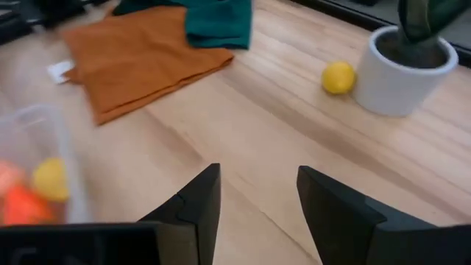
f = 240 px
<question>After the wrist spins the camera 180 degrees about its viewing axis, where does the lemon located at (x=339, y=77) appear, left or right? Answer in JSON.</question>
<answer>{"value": "left"}</answer>
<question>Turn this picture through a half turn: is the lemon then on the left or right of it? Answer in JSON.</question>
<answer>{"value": "left"}</answer>
